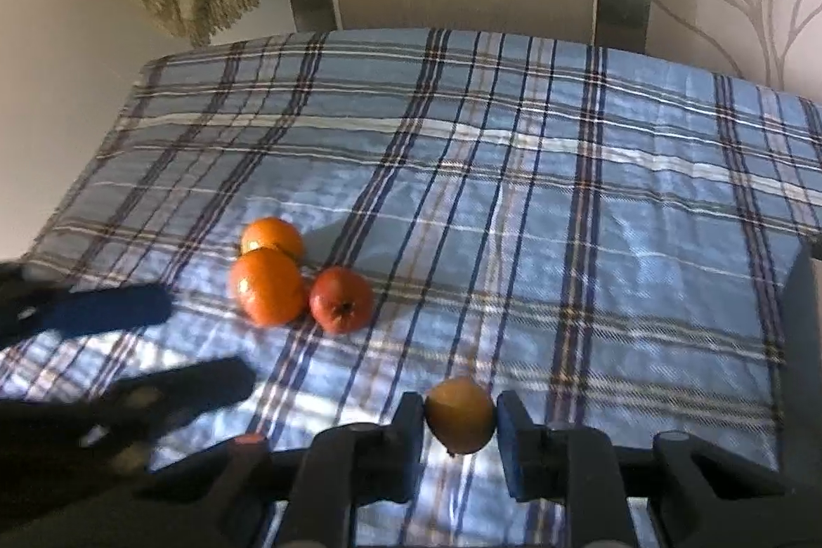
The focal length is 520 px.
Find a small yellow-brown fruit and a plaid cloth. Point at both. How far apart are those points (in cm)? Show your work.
Small yellow-brown fruit: pixel (457, 407), depth ≈ 13.0 cm
Plaid cloth: pixel (574, 226), depth ≈ 28.4 cm
Gap across the image ≈ 8.9 cm
Depth gap = 28.4 − 13.0 = 15.4 cm
Distance = √(gap across the image² + depth gap²) = √(8.9² + 15.4²) = 17.8 cm
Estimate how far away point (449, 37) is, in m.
0.389
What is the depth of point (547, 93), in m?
0.369
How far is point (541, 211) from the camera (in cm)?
29.4
